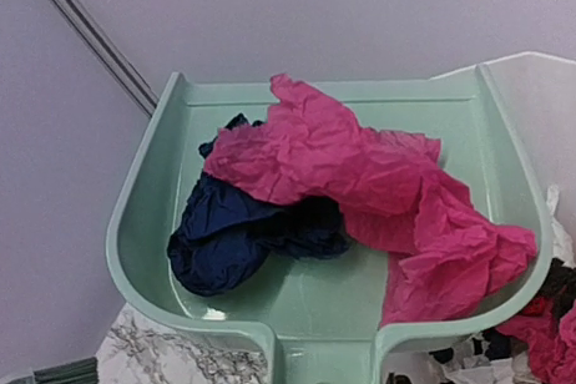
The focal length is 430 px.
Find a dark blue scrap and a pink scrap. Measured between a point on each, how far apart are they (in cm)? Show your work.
Dark blue scrap: at (228, 231), depth ≈ 14.7 cm
Pink scrap: at (408, 211), depth ≈ 14.1 cm
Gap in the image plane ≈ 6.1 cm
Depth gap = 14.7 − 14.1 = 0.6 cm
Distance = √(gap in the image plane² + depth gap²) = √(6.1² + 0.6²) = 6.1 cm
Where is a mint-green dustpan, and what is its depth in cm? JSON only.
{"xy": [308, 312], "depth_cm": 13.7}
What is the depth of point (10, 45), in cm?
56.4
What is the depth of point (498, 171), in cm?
15.1
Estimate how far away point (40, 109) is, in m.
0.623
